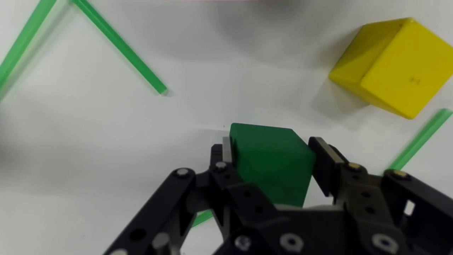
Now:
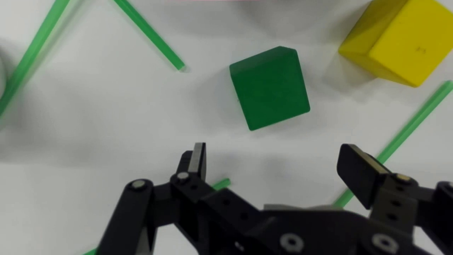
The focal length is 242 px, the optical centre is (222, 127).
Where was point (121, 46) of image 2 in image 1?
[100, 67]
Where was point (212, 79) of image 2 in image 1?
[196, 103]
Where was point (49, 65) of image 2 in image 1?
[22, 85]
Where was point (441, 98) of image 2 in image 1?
[437, 127]
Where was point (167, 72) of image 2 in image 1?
[149, 95]
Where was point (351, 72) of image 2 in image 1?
[343, 99]
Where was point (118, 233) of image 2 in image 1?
on the gripper
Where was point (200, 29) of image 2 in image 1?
[183, 51]
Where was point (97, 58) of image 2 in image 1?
[74, 80]
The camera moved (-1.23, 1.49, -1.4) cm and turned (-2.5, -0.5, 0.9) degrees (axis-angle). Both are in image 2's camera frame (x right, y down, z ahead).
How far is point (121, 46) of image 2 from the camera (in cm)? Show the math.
Match in image 1: (100, 67)
Lens distortion: small
With the camera's turn undone = (100, 67) rotated by (2.5, 0.5, -0.9) degrees = (100, 58)
Shift in x = 100 - 121 = -21 px
Pixels from centre = 100 - 222 = -122 px
Depth = (focal length * move right - pixels from centre * move ahead) / shift = (242 * (-1.23) - (-122) * (-1.4)) / (-21) = (-297.66 - 170.8) / (-21) = -468.46 / (-21) = 22.3 cm
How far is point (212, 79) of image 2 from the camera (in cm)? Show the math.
Match in image 1: (196, 103)
Lens distortion: small
With the camera's turn undone = (196, 103) rotated by (2.5, 0.5, -0.9) degrees = (198, 93)
Shift in x = 198 - 212 = -14 px
Pixels from centre = 198 - 222 = -24 px
Depth = (focal length * move right - pixels from centre * move ahead) / shift = (242 * (-1.23) - (-24) * (-1.4)) / (-14) = (-297.66 - 33.6) / (-14) = -331.26 / (-14) = 23.7 cm
